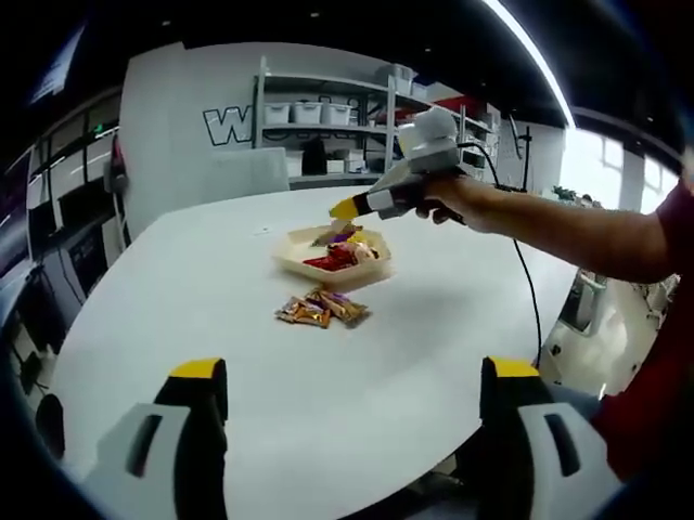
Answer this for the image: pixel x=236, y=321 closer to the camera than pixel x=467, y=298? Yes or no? Yes.
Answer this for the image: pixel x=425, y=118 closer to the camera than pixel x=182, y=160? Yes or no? Yes.
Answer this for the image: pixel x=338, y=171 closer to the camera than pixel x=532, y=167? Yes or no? Yes.
